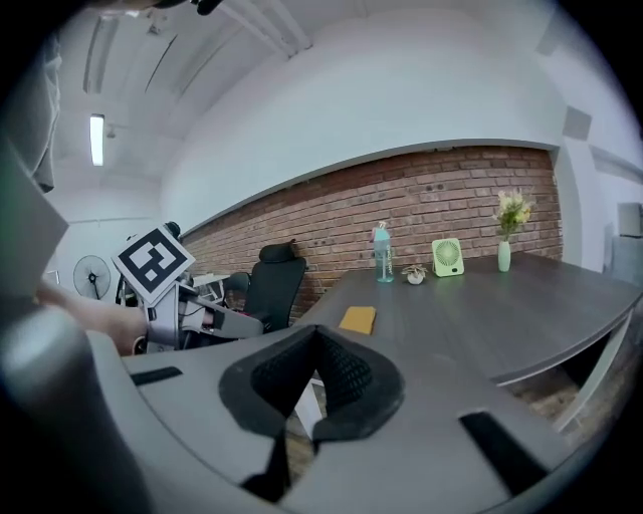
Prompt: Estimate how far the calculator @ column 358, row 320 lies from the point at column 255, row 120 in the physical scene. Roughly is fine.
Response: 165 cm.

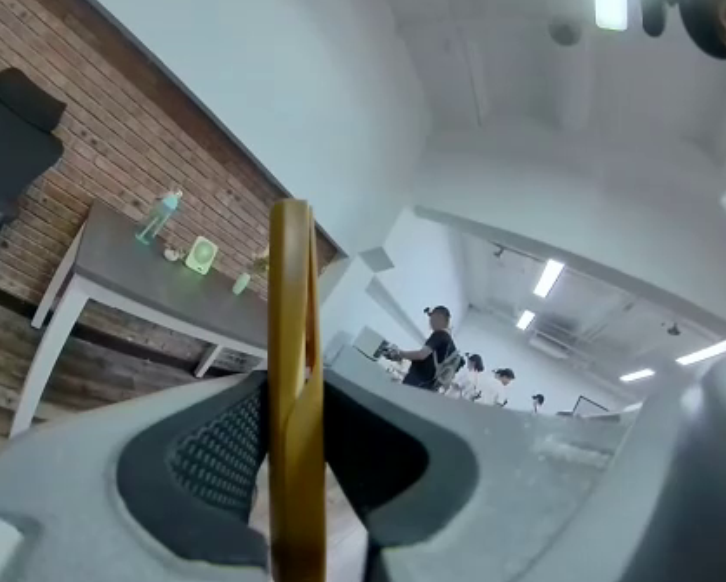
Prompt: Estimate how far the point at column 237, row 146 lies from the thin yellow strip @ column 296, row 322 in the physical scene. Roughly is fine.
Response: 153 cm.

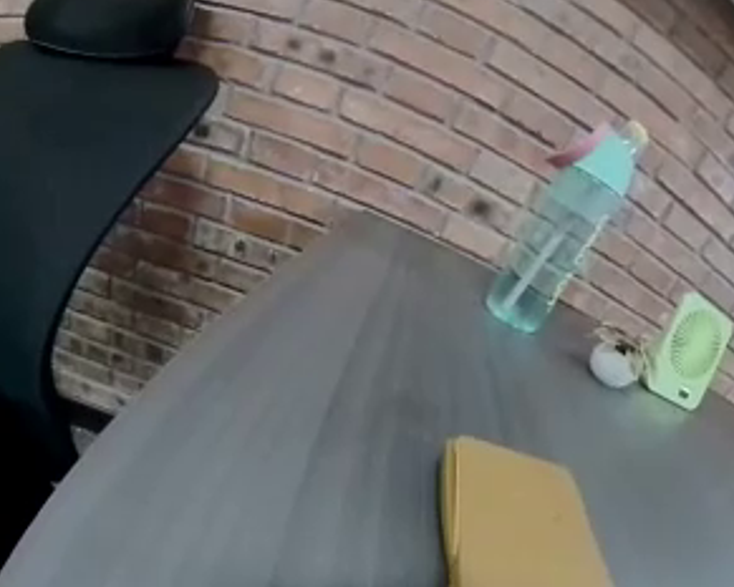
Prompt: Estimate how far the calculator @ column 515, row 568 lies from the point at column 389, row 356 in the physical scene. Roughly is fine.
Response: 18 cm.

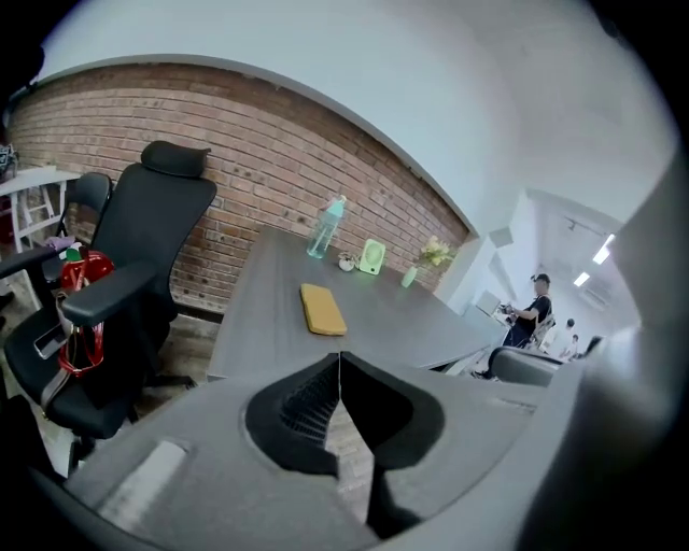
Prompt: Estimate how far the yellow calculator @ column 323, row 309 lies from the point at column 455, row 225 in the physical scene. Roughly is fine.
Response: 156 cm.

